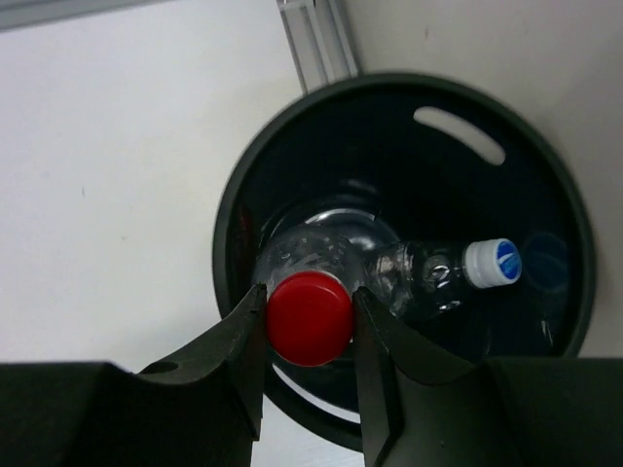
Q: Check the photo: how much farther is the spot at x=339, y=450 than the spot at x=262, y=150?
A) 44 cm
B) 10 cm
C) 5 cm
D) 21 cm
A: D
Q: Check the photo: how much farther is the spot at x=121, y=337 than the spot at x=572, y=315?
A) 21 cm
B) 10 cm
A: A
Q: From the camera, how far is the spot at x=379, y=38?
A) 41 cm
B) 66 cm
A: A
Q: So how far away from us is the spot at x=29, y=221 in this picture?
A) 41 cm
B) 15 cm
C) 24 cm
D) 9 cm
A: A
